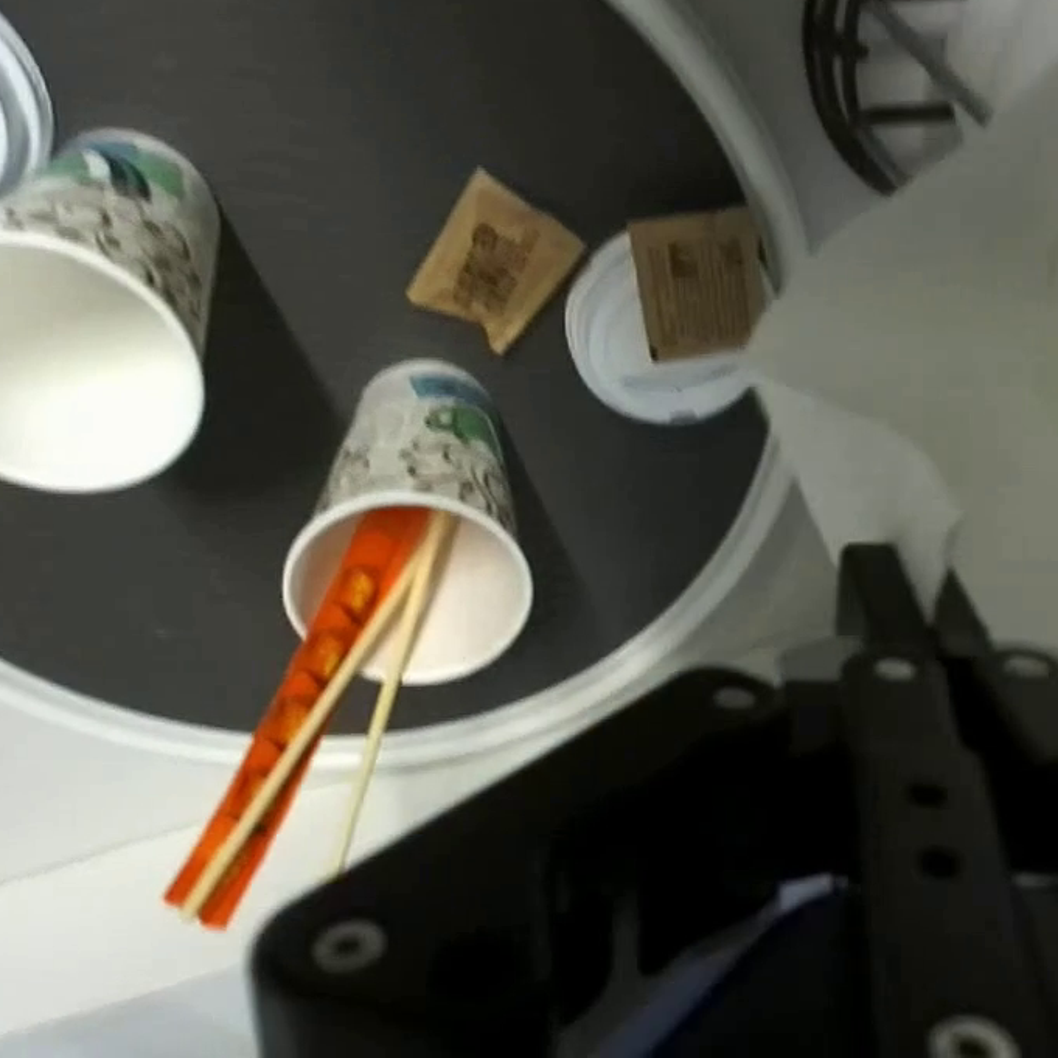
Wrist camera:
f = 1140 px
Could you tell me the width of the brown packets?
Just about 2.0 in.

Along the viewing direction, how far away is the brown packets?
The depth is 18.0 in.

